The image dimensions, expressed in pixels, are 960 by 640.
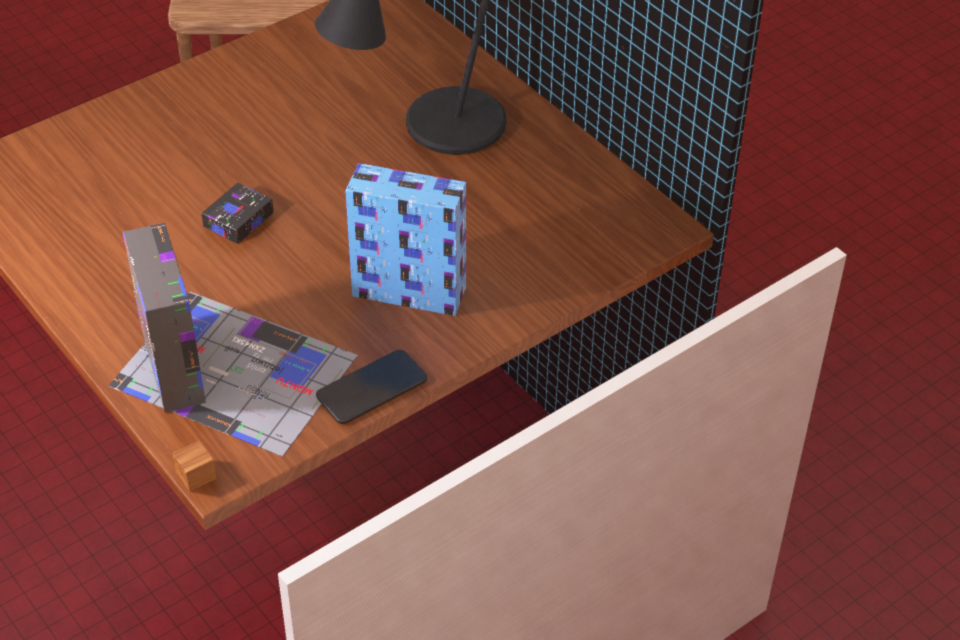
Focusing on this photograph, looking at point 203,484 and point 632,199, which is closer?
point 203,484

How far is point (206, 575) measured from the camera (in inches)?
122.14

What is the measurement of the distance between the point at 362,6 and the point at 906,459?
147.3 cm

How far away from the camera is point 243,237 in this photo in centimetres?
261.5

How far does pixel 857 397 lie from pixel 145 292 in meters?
1.689

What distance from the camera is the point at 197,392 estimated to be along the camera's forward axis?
2.363 meters

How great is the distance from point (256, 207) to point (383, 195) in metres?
0.327

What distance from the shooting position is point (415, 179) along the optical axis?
2398 millimetres

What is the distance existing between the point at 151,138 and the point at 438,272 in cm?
62.7

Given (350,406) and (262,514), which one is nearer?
(350,406)

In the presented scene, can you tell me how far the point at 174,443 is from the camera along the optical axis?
2.334 m

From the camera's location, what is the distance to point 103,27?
167.59 inches

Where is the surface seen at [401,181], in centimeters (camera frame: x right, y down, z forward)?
(-11.1, -19.5, 239.5)

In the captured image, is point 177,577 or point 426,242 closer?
point 426,242

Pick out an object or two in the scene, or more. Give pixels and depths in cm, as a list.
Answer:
- cube [194, 465]: 225.5 cm

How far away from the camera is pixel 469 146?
9.027 ft

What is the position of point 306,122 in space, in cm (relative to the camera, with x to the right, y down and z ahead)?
(-28.8, -32.8, 281.6)

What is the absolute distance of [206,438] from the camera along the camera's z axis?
2.341 m
